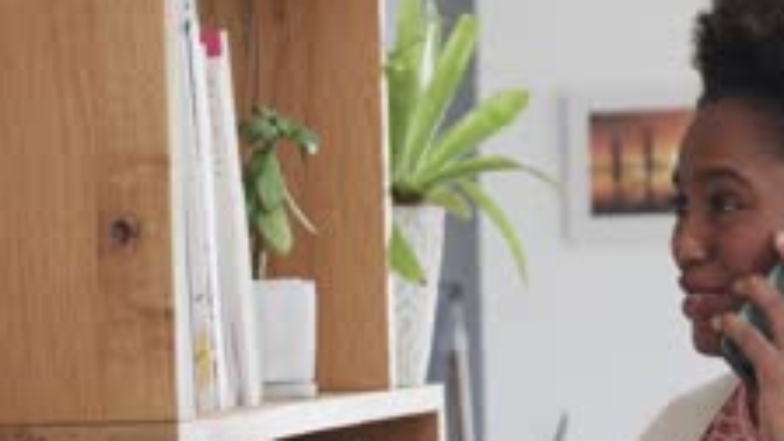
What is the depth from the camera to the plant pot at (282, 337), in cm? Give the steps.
Opposite edges: (286, 277), (286, 397)
Physical size across the view ≈ 9.9 cm
Size in pixels = 397 - 277 = 120 px
Focal length ≈ 2230 px
Depth = focal length × physical size / size in pixels = 2230 × 9.9 / 120 = 184.0 cm
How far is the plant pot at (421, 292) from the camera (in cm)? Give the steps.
Opposite edges: (418, 205), (418, 386)
Physical size across the view ≈ 19.2 cm
Size in pixels = 386 - 205 = 181 px
Depth = focal length × physical size / size in pixels = 2230 × 19.2 / 181 = 236.6 cm
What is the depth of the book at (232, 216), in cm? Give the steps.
Opposite edges: (215, 29), (246, 406)
Physical size across the view ≈ 28.3 cm
Size in pixels = √((246 - 215)² + (406 - 29)²) = 378 px
Depth = focal length × physical size / size in pixels = 2230 × 28.3 / 378 = 167.0 cm
